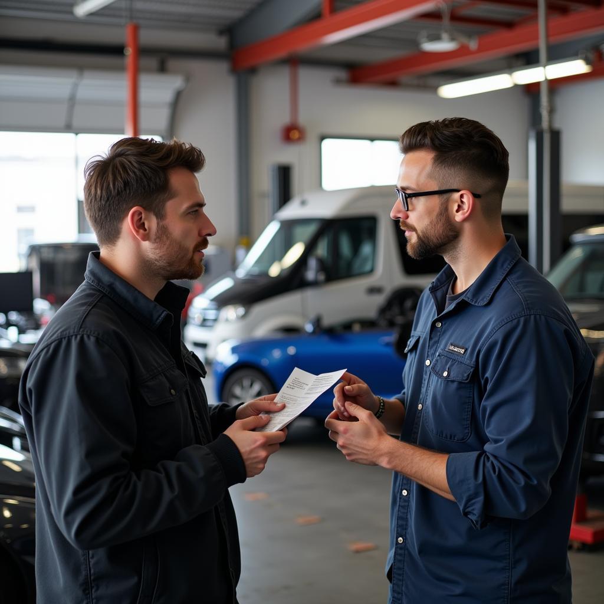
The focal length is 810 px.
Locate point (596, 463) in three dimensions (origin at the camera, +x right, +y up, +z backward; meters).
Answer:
(1.77, -0.97, -4.91)

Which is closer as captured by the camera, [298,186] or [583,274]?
[583,274]

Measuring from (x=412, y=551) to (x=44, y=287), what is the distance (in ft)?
27.6

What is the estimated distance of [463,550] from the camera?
6.76 feet

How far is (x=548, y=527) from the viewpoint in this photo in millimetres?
2020

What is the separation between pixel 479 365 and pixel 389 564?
665 millimetres

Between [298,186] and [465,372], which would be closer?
[465,372]

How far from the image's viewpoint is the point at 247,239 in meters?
16.5

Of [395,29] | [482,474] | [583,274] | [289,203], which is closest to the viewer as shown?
[482,474]

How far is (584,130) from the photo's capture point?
18938mm

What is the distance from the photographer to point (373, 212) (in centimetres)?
1023

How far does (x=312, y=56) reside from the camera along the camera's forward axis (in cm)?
1762

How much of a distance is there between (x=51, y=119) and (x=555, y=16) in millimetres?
9334

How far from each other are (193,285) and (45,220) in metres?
4.23

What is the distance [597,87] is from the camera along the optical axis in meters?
18.6

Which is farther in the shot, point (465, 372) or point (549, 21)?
point (549, 21)

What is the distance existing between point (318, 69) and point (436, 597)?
55.0ft

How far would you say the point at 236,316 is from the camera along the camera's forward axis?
31.5 feet

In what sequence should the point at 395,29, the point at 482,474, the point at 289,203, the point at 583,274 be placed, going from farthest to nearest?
the point at 395,29
the point at 289,203
the point at 583,274
the point at 482,474

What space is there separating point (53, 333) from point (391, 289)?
28.1 feet

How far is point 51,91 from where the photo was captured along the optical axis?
15.1m

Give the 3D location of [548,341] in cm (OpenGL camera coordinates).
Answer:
(58, -9, -191)

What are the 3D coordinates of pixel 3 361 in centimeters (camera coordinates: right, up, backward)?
(-235, -47, -641)
